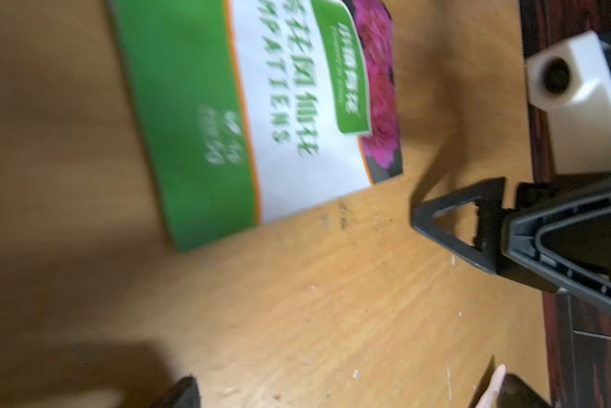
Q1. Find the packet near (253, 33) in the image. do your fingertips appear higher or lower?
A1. lower

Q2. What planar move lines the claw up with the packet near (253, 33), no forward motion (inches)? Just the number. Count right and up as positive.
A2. -1.3, 3.5

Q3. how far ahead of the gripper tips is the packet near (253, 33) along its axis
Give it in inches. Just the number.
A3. 2.8

